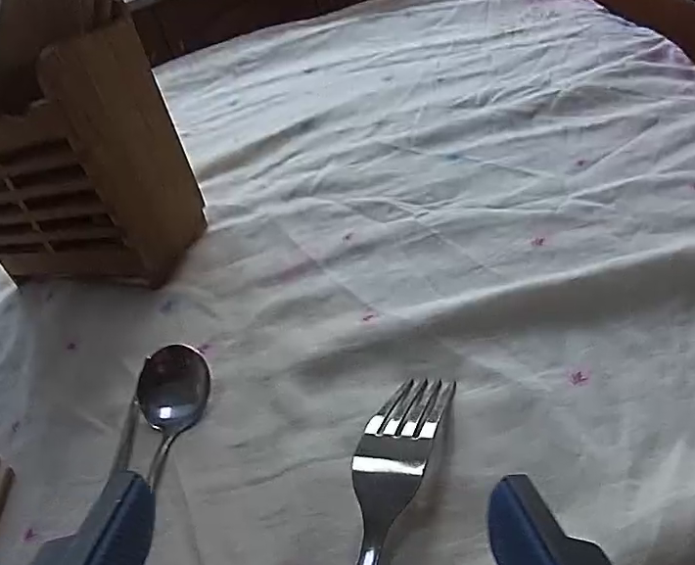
[request] How far apart are the spot at pixel 374,372 and the spot at pixel 144,228 in real space, point to point in centimetres? Tell me briefly.
[reply] Around 15.5 cm.
[request] What's the z-distance of the spot at pixel 140,365 from the camera in centimetres? Tell me briefly.
[reply] Somewhere near 26.5 cm.
[request] In terms of depth, which comes first from the camera: the spot at pixel 144,228 or the spot at pixel 623,511? Tell me briefly.
[reply] The spot at pixel 623,511, I think.
[request] Can you see whether the spot at pixel 374,372 or the spot at pixel 645,550 is farther from the camera? Tell me briefly.
[reply] Probably the spot at pixel 374,372.
[request] Along the viewing direction, how far away is the spot at pixel 175,388 in centimetres? Tell me briefly.
[reply] About 23.0 cm from the camera.
[request] what is distance of the spot at pixel 92,399 to the camera
Use centimetres. Tell me briefly.
[reply] Roughly 25.6 cm from the viewpoint.
